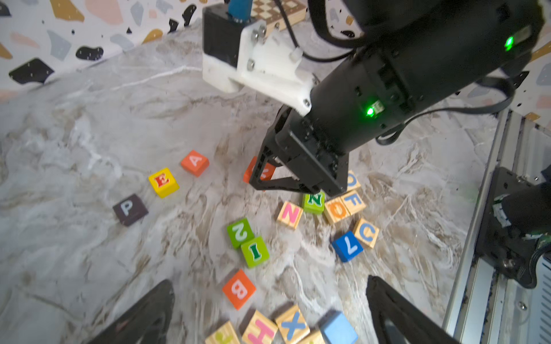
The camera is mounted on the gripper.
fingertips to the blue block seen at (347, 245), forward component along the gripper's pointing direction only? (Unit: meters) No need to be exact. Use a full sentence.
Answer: In the gripper's forward direction, the gap from the tips to the blue block seen at (347, 245) measures 0.13 m.
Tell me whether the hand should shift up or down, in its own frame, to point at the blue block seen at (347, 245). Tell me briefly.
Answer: Go down.
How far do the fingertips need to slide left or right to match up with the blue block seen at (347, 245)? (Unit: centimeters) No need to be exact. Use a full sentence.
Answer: For the fingers to line up with the blue block seen at (347, 245), the hand should shift 10 cm right.
